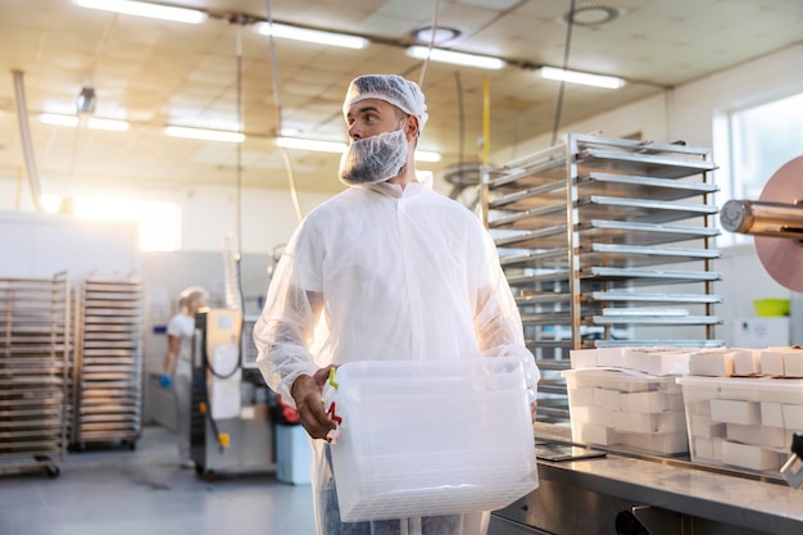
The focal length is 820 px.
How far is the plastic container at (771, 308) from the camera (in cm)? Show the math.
Edges: (753, 306), (790, 306)
Physical size ≈ 31.4 cm
Size in pixels = 790 - 753 = 37 px
Depth = focal length * physical size / size in pixels = 820 * 31.4 / 37 = 695.9 cm
